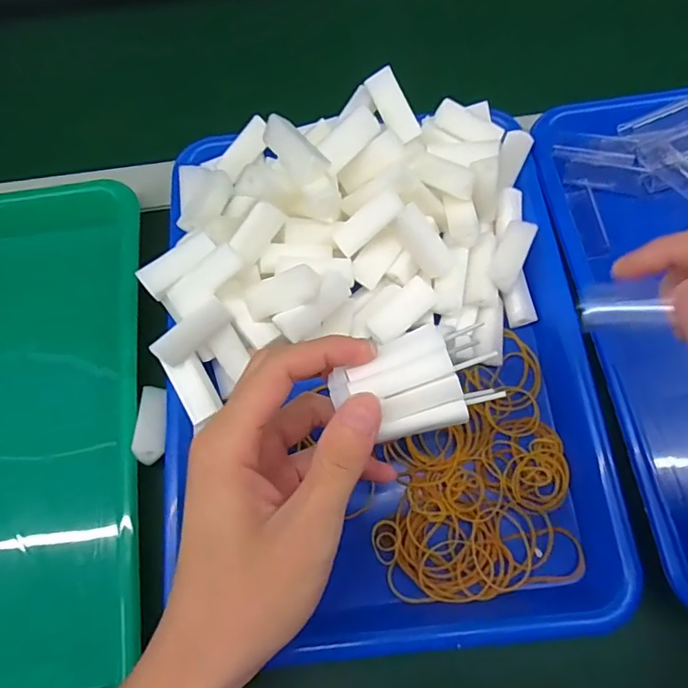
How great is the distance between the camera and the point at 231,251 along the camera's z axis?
287mm

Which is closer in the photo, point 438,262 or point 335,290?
point 335,290

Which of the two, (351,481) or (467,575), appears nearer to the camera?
(351,481)

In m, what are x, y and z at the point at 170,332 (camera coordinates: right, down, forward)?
(-0.095, -0.006, 0.284)

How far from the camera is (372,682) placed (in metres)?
0.293

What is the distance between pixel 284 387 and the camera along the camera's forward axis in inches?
8.41

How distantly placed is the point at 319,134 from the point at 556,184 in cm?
16.1

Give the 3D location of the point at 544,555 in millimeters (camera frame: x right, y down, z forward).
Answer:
(112, 118, 289)

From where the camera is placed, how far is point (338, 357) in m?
0.220

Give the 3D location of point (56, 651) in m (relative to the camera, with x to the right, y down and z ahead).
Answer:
(-0.305, 0.325, 0.548)

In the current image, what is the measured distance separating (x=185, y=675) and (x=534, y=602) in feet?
0.590

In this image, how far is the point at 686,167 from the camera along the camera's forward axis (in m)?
0.355

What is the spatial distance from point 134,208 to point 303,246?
0.130 meters

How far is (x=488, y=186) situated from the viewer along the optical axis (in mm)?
312

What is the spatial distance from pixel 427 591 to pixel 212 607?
13.4cm

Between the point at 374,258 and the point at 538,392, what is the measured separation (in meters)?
0.131

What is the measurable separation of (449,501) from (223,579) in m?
0.145

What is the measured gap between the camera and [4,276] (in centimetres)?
47.2

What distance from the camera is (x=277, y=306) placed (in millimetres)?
289

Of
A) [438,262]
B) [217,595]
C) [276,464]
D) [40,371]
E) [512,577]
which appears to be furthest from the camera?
[40,371]

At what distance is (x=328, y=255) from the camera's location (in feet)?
1.050

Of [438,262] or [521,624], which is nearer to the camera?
[521,624]

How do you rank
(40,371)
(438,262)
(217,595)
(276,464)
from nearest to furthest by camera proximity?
(217,595) < (276,464) < (438,262) < (40,371)
